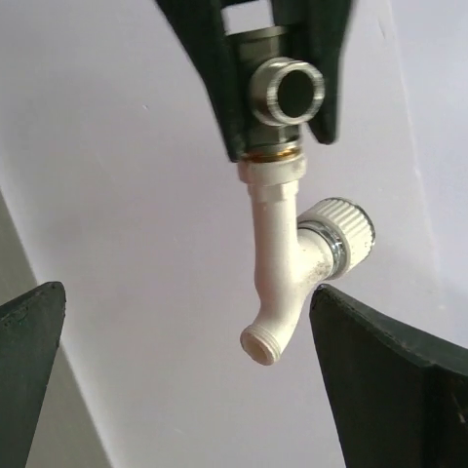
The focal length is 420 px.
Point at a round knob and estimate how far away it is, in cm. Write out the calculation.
Location: (335, 218)
Edge pixels: (321, 201), (357, 263)
Apparent size = √((357 - 321)² + (263 - 201)²) = 72 px
Real size ≈ 3.6 cm
Depth = focal length · real size / apparent size = 420 · 3.6 / 72 = 21.0 cm
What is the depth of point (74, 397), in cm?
64.1
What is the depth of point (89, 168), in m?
0.623
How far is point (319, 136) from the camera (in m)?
0.152
